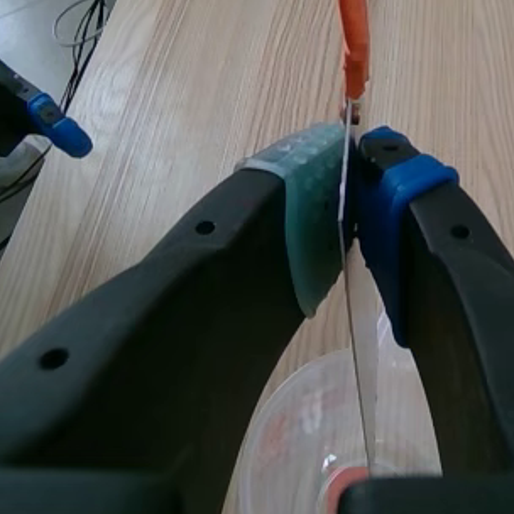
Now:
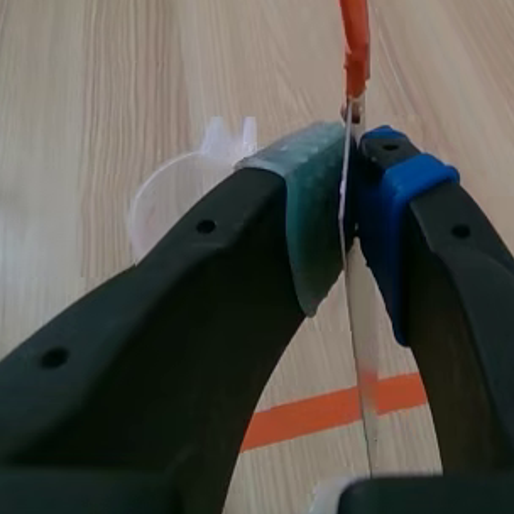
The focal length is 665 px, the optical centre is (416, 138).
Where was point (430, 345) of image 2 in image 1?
on the gripper
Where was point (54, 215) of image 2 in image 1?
hidden
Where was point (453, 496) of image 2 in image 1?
on the gripper
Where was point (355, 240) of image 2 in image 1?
on the gripper
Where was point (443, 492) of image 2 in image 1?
on the gripper
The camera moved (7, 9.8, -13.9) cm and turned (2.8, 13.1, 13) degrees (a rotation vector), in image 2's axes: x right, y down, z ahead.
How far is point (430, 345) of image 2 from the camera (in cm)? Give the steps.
Same point in image 1: it moves with the camera, so can't triangulate
Depth ≈ 9.1 cm
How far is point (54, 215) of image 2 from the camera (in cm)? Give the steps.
Same point in image 1: hidden, so can't triangulate
Depth ≈ 45.9 cm
